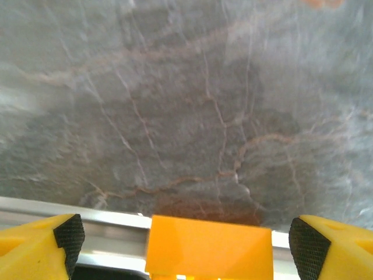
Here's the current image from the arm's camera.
Question: State the lateral offset of the aluminium rail seen at column 111, row 220 with respect to the gripper tips. [mm] A rough figure will do. Format: JSON Count right as positive.
Answer: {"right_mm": -32}

